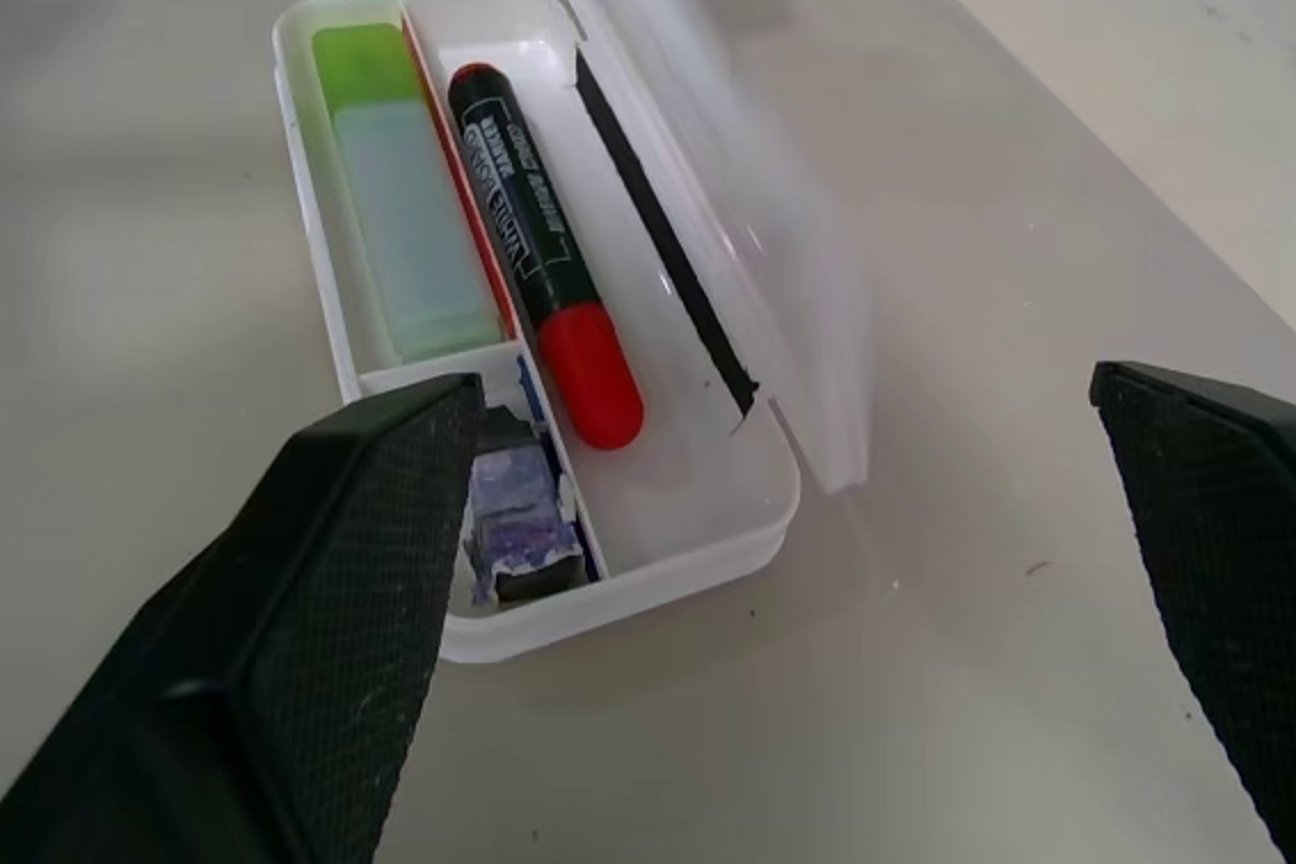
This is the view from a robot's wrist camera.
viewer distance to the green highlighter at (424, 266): 8.8 inches
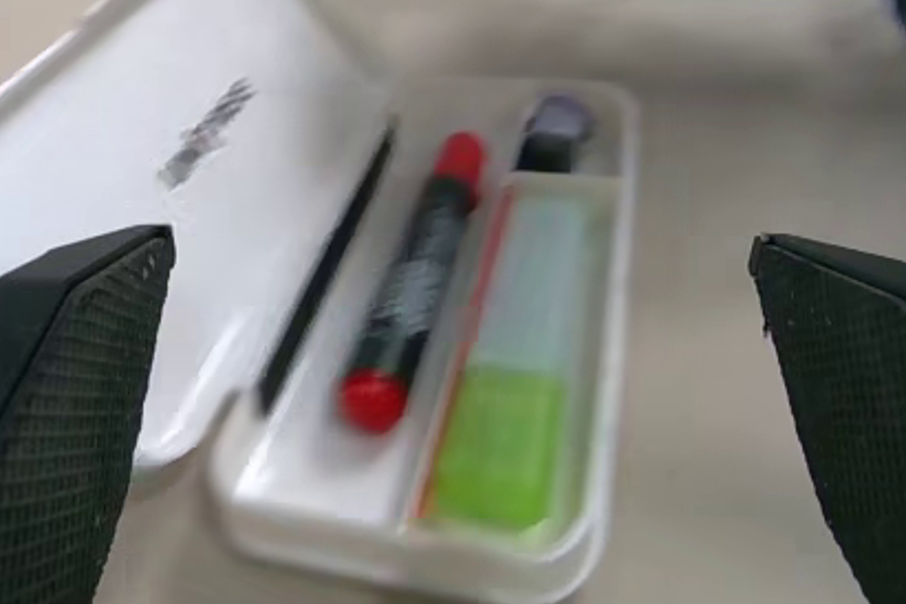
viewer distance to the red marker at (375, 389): 8.6 inches
